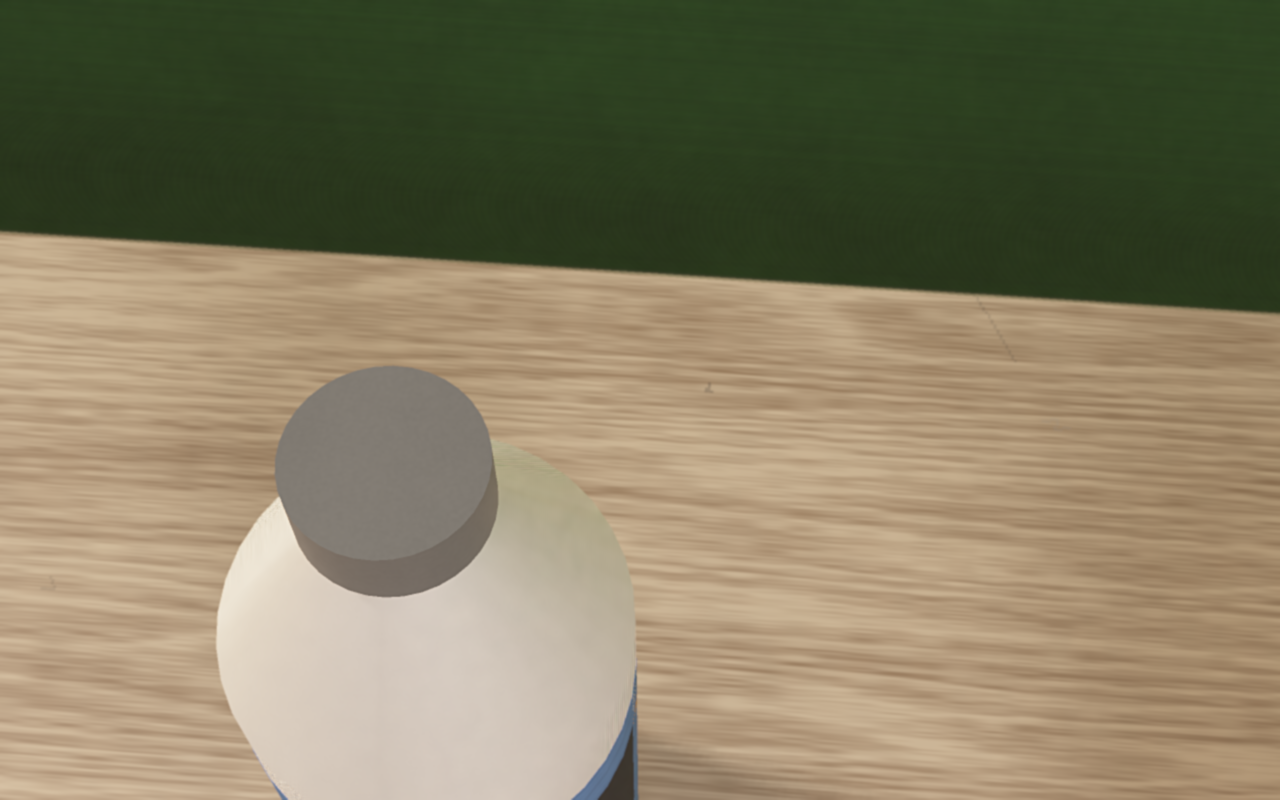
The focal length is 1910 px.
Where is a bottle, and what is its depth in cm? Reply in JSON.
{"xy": [428, 611], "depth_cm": 27.6}
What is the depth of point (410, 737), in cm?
28.9
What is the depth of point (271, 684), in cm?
29.6
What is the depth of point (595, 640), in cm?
30.3
